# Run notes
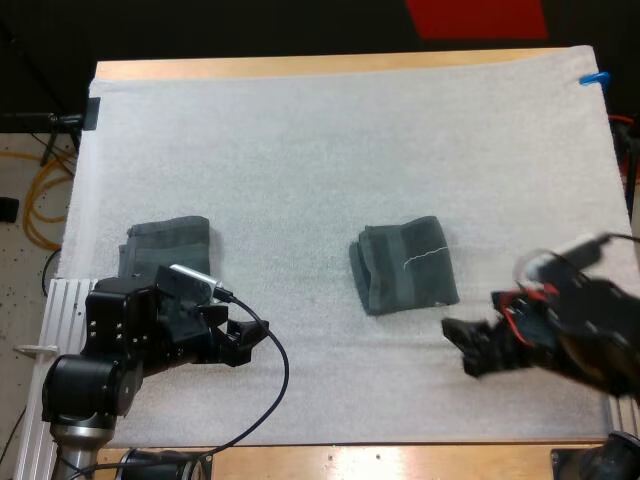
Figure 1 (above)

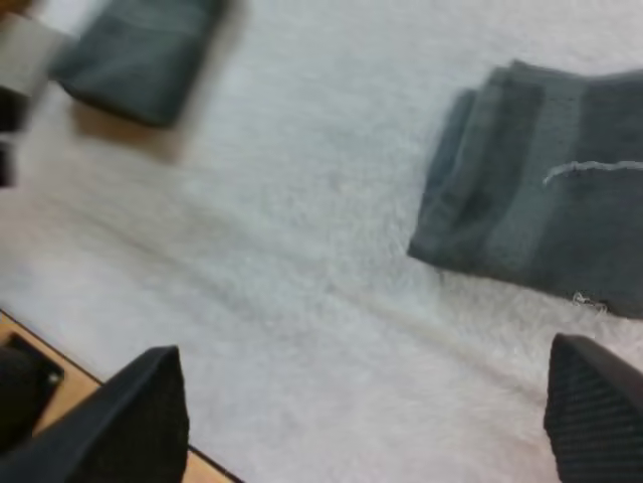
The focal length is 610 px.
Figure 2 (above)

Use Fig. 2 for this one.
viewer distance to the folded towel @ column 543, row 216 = 40.9 cm.
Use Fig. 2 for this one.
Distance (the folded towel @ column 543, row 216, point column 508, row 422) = 13.6 cm.
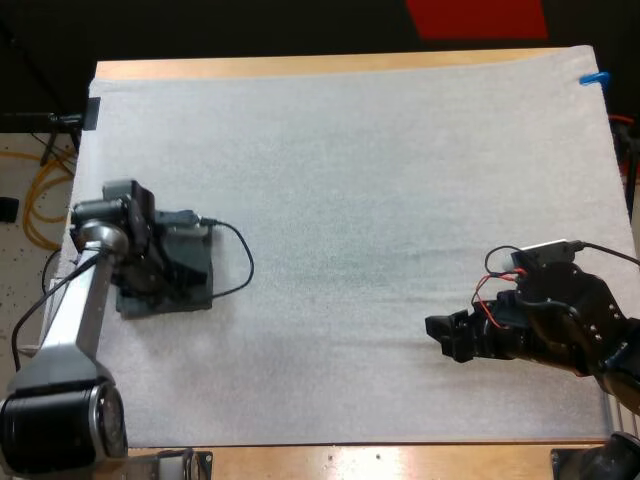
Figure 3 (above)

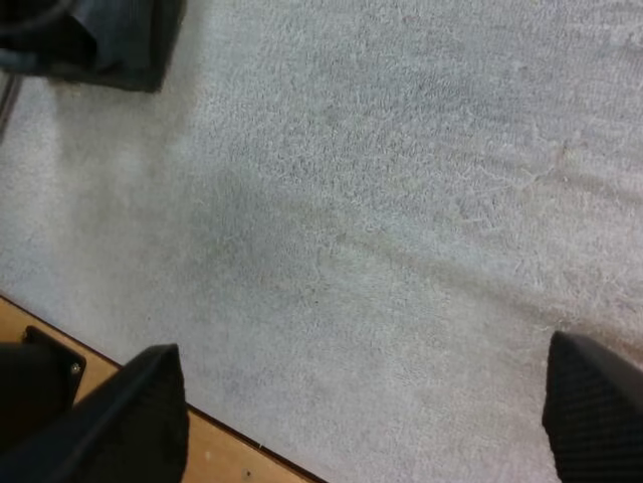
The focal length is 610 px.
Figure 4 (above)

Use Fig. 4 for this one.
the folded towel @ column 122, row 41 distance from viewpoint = 49.7 cm.
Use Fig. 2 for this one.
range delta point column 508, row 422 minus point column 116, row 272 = -14.0 cm.
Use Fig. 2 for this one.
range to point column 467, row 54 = 50.0 cm.
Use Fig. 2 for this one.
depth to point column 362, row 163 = 50.4 cm.
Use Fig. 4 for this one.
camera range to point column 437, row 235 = 39.6 cm.
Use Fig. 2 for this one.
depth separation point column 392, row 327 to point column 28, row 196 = 15.2 cm.
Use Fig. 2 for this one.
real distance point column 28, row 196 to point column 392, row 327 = 38.5 cm.
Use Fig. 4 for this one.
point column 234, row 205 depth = 47.4 cm.
